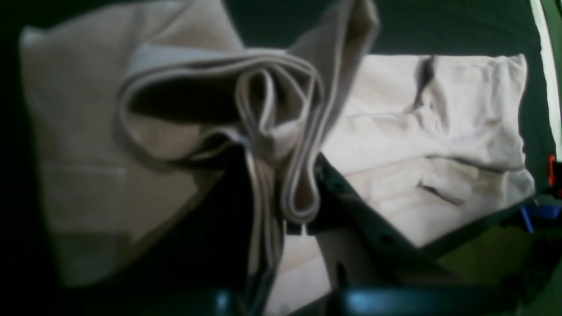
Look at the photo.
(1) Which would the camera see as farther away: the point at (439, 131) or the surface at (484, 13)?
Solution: The surface at (484, 13) is the farther one.
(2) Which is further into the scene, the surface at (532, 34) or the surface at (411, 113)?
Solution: The surface at (532, 34) is deeper.
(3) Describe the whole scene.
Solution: A rumpled, light greyish-beige piece of fabric lies on a dark surface, with part of it bunched up and raised toward the camera. Dark, blurry shapes, probably the gripper, are in the foreground at the bottom. Small patches of red and blue are visible at the right edge.
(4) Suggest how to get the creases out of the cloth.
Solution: Spread it out and smooth it
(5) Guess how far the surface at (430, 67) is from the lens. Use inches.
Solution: Somewhere near 8.8 in.
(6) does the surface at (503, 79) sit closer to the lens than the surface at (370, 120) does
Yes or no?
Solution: no
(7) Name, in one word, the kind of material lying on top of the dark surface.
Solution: Fabric
